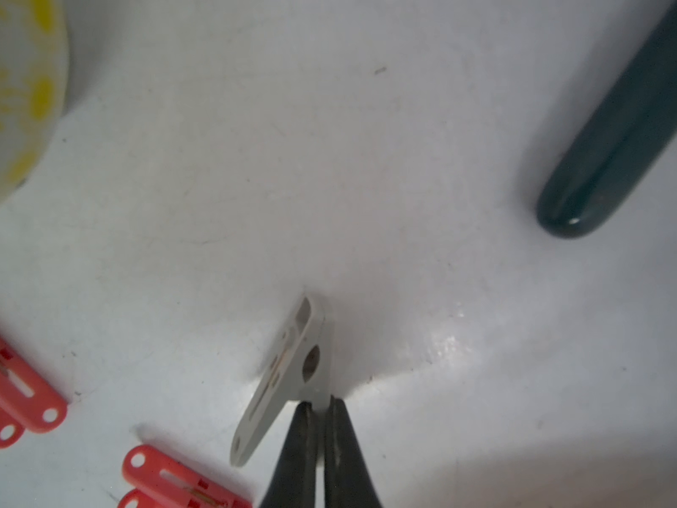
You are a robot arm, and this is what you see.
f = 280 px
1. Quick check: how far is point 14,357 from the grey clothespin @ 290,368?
11.3 centimeters.
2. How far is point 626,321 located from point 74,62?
16.6 centimeters.
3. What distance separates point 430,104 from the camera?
7.2 centimeters.
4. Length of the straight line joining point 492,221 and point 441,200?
1.5 centimeters.
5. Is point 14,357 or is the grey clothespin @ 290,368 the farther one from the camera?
Point 14,357.
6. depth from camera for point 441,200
7.8 centimeters.
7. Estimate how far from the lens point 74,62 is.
7.2 centimeters.
